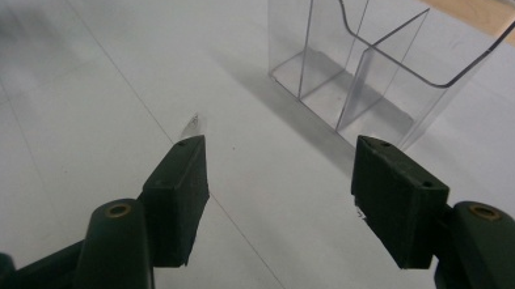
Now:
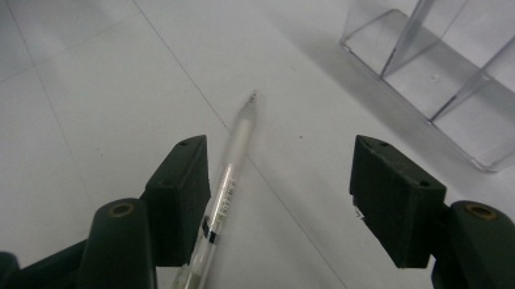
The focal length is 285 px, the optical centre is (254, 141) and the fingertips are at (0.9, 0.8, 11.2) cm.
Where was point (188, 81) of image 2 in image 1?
[143, 109]
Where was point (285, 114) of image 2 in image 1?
[221, 131]
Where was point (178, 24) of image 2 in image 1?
[137, 62]
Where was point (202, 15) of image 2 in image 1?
[157, 55]
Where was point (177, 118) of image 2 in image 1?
[133, 139]
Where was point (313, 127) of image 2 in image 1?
[245, 140]
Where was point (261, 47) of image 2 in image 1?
[204, 79]
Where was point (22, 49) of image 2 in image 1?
out of view
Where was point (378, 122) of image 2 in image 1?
[296, 134]
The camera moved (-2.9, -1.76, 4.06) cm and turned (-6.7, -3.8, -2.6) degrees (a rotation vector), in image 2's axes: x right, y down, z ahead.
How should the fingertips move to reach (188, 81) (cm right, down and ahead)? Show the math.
Same point in image 1: (143, 109)
Lens distortion: small
Corrected for the turn = (143, 109) rotated by (6.7, 3.8, 2.6) degrees = (164, 71)
Parallax in x = 164 - 188 = -24 px
Pixels from centre = 164 - 254 = -90 px
Depth = (focal length * move right - pixels from centre * move ahead) / parallax = (285 * (-2.9) - (-90) * 4.06) / (-24) = (-826.5 - (-365.4)) / (-24) = -461.1 / (-24) = 19.2 cm
Right of the camera = (x - centre x) * depth / focal length = (188 - 254) * 19.2 / 285 = -4.4 cm
Down from the camera = (y - centre y) * depth / focal length = (81 - 141) * 19.2 / 285 = -4.0 cm
From the fingertips = (right, down, depth) - fingertips = (-4.4, -4.0, 19.2) - (0.9, 0.8, 11.2) = (-5.3, -4.8, 8.0) cm
Between the fingers? no
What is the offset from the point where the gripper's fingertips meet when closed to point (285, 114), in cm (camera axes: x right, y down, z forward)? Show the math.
Same point in image 1: (221, 131)
Lens distortion: small
Corrected for the turn = (221, 131) rotated by (6.7, 3.8, 2.6) degrees = (241, 96)
Parallax in x = 241 - 285 = -44 px
Pixels from centre = 241 - 254 = -13 px
Depth = (focal length * move right - pixels from centre * move ahead) / parallax = (285 * (-2.9) - (-13) * 4.06) / (-44) = (-826.5 - (-52.78)) / (-44) = -773.72 / (-44) = 17.6 cm
Right of the camera = (x - centre x) * depth / focal length = (285 - 254) * 17.6 / 285 = 1.9 cm
Down from the camera = (y - centre y) * depth / focal length = (114 - 141) * 17.6 / 285 = -1.7 cm
From the fingertips = (right, down, depth) - fingertips = (1.9, -1.7, 17.6) - (0.9, 0.8, 11.2) = (1.0, -2.5, 6.4) cm
Between the fingers? no
